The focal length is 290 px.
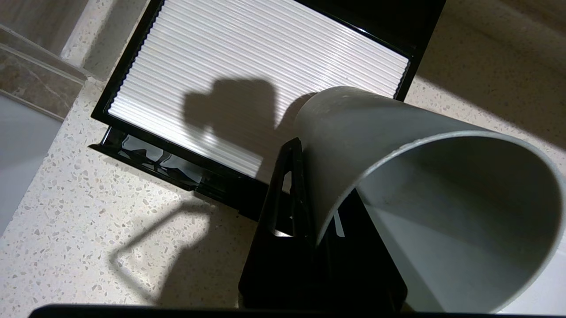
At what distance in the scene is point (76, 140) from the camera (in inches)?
10.72

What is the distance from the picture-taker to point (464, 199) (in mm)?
135

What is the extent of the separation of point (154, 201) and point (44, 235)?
10.5 centimetres

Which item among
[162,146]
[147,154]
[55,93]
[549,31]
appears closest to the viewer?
[162,146]

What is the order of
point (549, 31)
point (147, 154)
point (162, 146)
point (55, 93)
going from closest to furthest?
1. point (162, 146)
2. point (147, 154)
3. point (549, 31)
4. point (55, 93)

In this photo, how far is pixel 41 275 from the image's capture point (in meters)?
0.267

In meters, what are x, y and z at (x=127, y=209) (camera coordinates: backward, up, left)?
(-0.276, -0.043, 0.150)

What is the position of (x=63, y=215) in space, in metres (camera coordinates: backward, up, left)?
(-0.270, -0.048, 0.208)

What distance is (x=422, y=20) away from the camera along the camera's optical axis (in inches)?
9.44

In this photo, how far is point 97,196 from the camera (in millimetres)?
273

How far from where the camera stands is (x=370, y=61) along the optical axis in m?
0.232

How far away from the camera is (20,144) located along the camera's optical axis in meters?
0.478

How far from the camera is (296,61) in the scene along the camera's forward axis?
0.743 feet

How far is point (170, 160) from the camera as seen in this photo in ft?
0.821

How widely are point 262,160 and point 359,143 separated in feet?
0.442

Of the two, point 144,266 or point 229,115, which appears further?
point 144,266

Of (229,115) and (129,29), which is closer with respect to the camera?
(229,115)

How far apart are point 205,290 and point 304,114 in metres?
0.207

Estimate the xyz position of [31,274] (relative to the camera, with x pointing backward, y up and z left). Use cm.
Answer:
(-26.6, -10.2, 23.4)

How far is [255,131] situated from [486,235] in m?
0.158

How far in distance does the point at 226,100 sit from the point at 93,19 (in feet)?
0.450

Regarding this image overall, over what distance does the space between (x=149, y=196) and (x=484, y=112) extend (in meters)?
0.364
